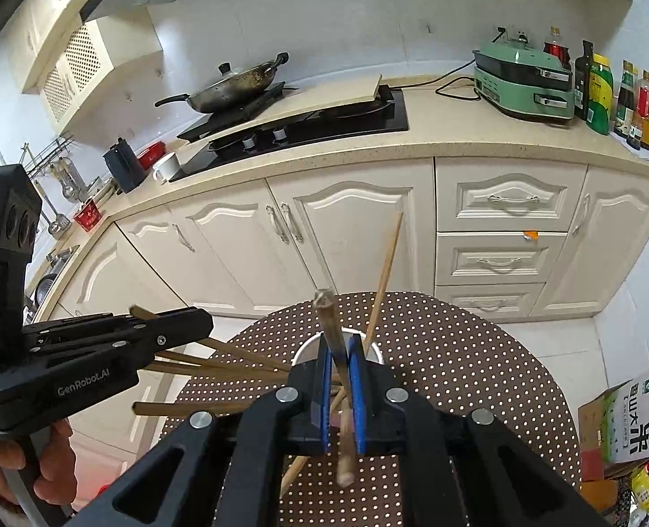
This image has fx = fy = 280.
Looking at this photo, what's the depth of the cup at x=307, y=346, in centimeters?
24.0 centimeters
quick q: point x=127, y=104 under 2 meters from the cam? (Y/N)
Y
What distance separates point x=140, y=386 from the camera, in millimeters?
984 millimeters
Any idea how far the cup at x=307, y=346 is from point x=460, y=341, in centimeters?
19.1 centimeters
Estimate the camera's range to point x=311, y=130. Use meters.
0.661 meters
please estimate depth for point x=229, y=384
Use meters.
0.345 meters
